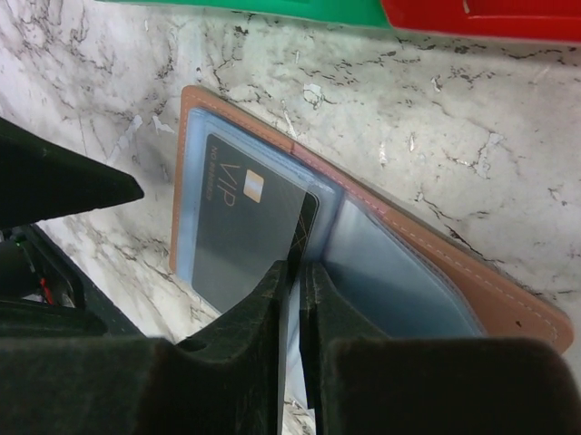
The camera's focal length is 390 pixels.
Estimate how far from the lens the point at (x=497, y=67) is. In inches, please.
3.5 inches or so.
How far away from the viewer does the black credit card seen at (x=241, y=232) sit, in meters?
0.164 meters from the camera.
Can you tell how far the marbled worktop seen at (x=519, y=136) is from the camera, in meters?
That's 0.091 meters.
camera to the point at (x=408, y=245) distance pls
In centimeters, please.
Approximately 11.9 centimeters.
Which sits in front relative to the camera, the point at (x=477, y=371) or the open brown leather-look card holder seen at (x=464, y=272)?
The point at (x=477, y=371) sits closer.
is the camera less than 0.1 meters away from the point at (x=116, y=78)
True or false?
false
